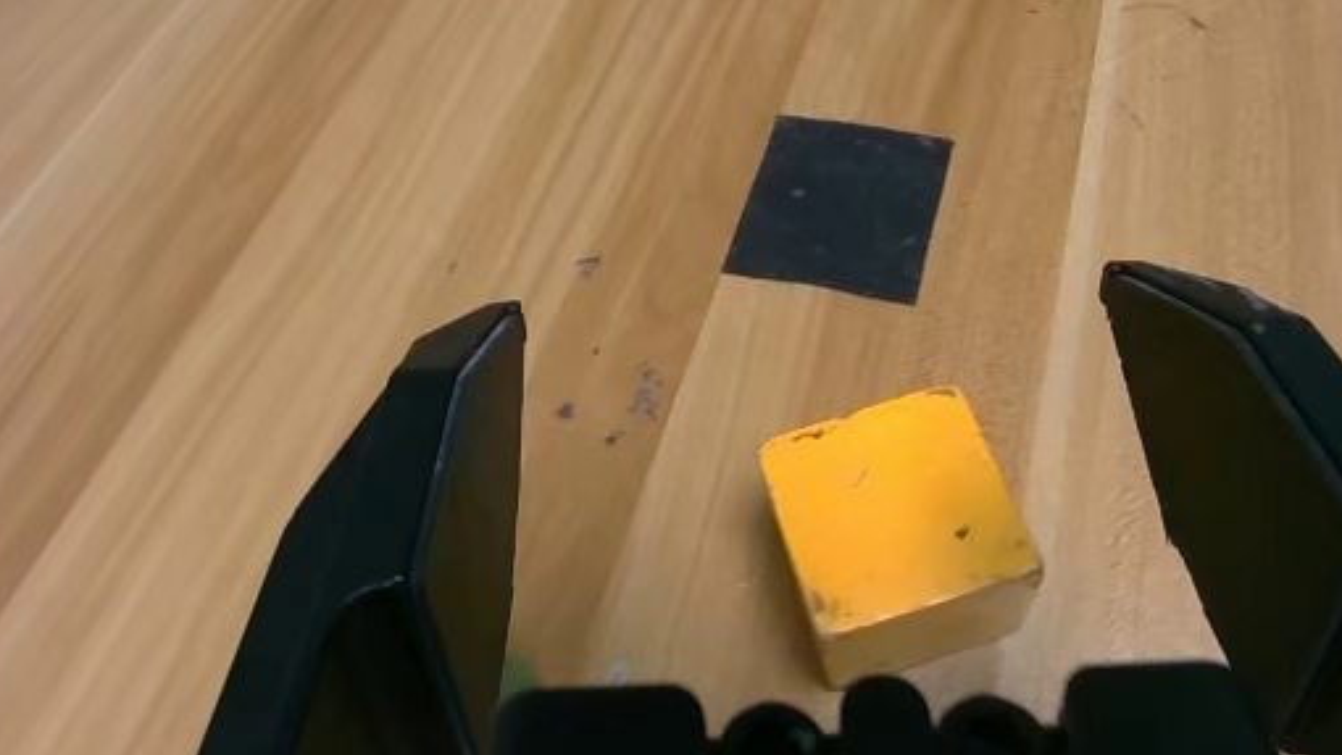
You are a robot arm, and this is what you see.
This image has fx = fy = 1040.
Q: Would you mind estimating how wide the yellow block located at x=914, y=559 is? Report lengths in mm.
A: around 42 mm
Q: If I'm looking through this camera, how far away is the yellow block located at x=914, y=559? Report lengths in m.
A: around 0.187 m
